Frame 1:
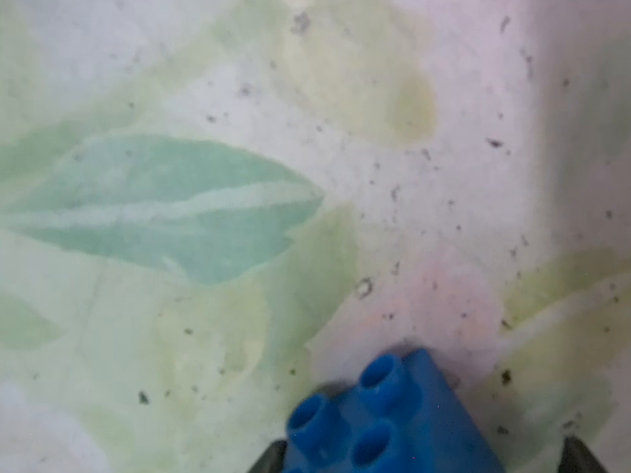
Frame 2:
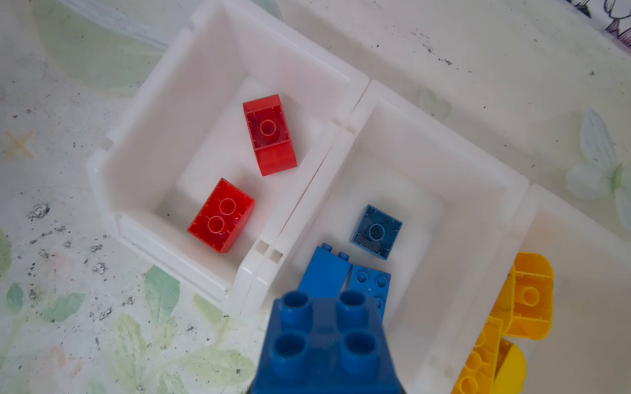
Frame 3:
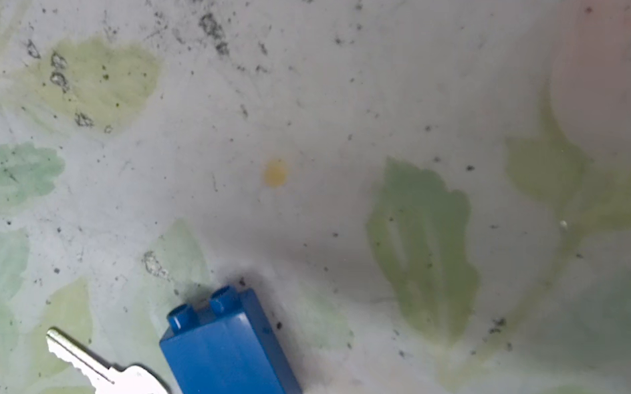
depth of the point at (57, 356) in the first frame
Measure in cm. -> 10.5 centimeters.
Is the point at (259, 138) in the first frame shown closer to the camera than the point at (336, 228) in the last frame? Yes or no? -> Yes.
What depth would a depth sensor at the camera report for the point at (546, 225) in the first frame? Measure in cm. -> 7.7 centimeters.
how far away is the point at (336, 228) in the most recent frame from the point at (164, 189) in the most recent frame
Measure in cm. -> 5.5 centimeters.
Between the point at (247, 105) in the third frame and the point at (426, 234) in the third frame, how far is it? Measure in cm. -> 6.2 centimeters.
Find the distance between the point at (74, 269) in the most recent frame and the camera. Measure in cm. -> 14.7 centimeters.
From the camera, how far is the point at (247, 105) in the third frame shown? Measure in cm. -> 13.5 centimeters.
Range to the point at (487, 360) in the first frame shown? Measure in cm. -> 9.0 centimeters.
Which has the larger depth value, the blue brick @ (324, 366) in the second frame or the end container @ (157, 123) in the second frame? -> The end container.
